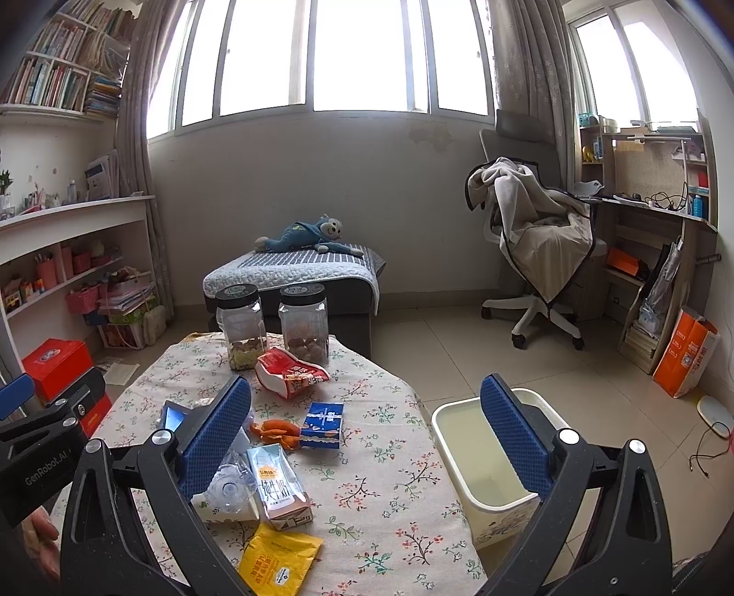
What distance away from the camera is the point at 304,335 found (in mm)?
553

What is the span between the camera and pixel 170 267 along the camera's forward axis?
4.371 feet

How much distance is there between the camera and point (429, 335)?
49.25 inches

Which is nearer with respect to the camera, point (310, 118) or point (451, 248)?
point (310, 118)

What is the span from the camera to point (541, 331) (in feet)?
4.00

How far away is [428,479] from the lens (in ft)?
1.02

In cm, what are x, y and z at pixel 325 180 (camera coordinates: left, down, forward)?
(20.4, -58.7, 129.7)

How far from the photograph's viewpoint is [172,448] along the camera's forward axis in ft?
0.20

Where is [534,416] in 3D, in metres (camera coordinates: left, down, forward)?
(-0.055, 0.039, 0.076)

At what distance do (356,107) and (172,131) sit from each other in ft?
3.38

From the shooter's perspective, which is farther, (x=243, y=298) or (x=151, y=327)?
(x=151, y=327)

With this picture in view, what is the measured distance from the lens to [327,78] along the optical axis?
3.730 ft

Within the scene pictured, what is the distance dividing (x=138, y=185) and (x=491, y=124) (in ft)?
6.42

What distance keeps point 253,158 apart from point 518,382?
1.53 metres

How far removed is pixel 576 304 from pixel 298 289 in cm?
152.0

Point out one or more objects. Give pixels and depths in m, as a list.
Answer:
- milk carton (278, 488): 0.274 m
- cream trash bin (482, 463): 0.374 m
- small blue box (324, 424): 0.380 m
- draped office chair (537, 257): 0.903 m

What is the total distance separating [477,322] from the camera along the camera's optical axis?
4.424 ft

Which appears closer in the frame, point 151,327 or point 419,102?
point 151,327
